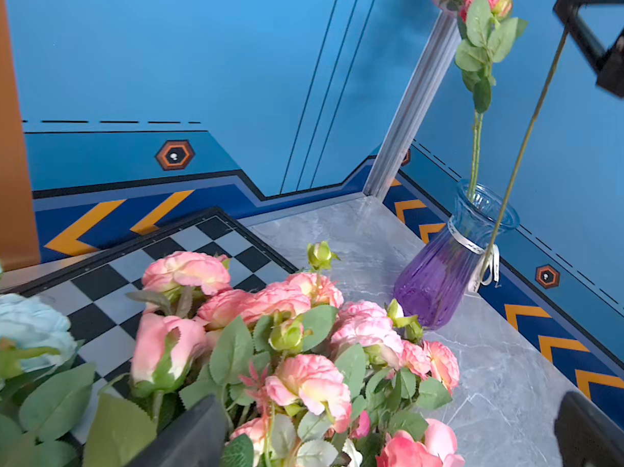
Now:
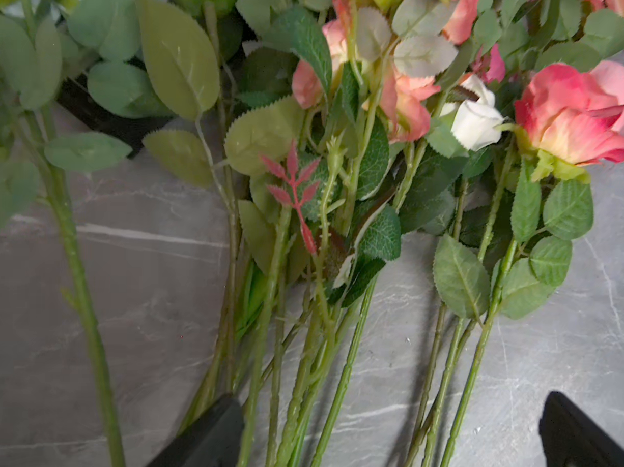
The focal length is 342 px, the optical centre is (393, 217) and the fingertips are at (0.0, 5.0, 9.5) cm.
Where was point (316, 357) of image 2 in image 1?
out of view
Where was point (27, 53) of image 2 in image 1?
out of view
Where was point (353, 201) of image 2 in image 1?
out of view
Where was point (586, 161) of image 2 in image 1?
out of view
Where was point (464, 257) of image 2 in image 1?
out of view
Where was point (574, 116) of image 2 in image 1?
out of view
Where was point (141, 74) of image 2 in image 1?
[68, 450]
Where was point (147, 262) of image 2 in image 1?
out of view
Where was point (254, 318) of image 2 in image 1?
out of view
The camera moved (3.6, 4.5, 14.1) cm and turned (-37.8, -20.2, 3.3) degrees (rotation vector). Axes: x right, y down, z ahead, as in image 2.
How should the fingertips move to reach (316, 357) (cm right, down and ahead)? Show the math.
Same point in image 1: out of view, so can't triangulate
Depth: about 18.6 cm
Right of the camera: about -4.2 cm
Down from the camera: about 7.1 cm
From the fingertips = (right, down, depth) - fingertips = (-4.2, 7.1, 18.6) - (0.0, 5.0, 9.5) = (-4.2, 2.1, 9.1) cm
Would the fingertips close on that exact spot? no
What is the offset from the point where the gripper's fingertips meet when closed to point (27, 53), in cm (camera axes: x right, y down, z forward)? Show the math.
Same point in image 1: out of view, so can't triangulate
Depth: about 17.1 cm
Right of the camera: about -18.4 cm
Down from the camera: about -7.8 cm
From the fingertips = (right, down, depth) - fingertips = (-18.4, -7.8, 17.1) - (0.0, 5.0, 9.5) = (-18.4, -12.8, 7.6) cm
Would the fingertips close on that exact spot? no
